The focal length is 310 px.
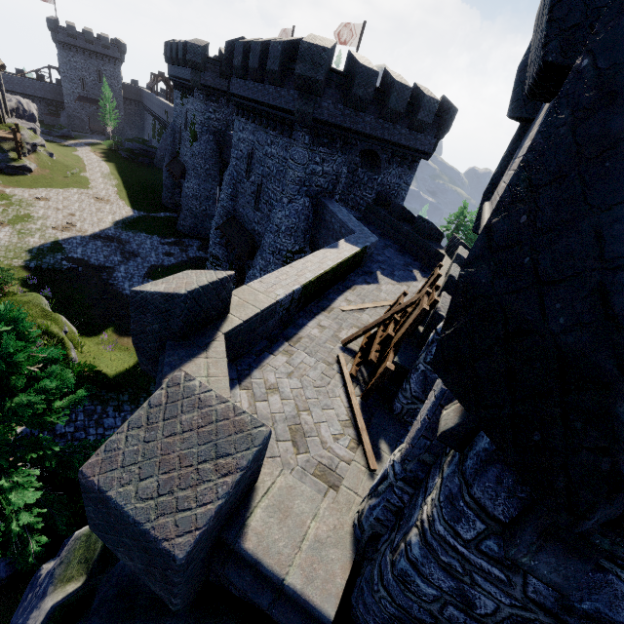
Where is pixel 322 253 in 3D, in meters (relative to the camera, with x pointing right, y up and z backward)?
(0.36, 2.03, -10.91)

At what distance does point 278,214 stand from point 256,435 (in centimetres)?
1699

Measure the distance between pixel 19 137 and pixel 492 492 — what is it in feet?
172

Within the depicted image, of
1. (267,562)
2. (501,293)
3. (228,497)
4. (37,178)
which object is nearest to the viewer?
(501,293)

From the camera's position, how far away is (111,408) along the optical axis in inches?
573

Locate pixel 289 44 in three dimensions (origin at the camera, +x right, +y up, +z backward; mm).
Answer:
(-1124, 13129, -15305)

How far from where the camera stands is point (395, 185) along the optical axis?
21.7 meters

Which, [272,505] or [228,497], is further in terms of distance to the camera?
[272,505]

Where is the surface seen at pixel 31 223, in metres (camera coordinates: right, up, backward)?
(-24.72, 7.78, -27.52)

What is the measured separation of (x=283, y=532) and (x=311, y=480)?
1722 millimetres

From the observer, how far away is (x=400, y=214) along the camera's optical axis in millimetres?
18594

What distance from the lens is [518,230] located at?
119 centimetres

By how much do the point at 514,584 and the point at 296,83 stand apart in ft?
58.9

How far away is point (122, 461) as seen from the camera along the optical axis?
3.04 meters

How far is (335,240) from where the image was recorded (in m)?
16.5

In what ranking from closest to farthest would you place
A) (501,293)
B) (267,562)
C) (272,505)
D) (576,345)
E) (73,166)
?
(576,345) < (501,293) < (267,562) < (272,505) < (73,166)

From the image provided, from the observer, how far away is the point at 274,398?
20.7ft

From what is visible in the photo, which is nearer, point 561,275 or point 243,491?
point 561,275

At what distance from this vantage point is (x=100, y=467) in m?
3.00

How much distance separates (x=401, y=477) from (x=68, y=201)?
1681 inches

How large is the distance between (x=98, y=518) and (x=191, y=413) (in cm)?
135

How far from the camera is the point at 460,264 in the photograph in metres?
11.8

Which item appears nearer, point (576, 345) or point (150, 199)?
point (576, 345)
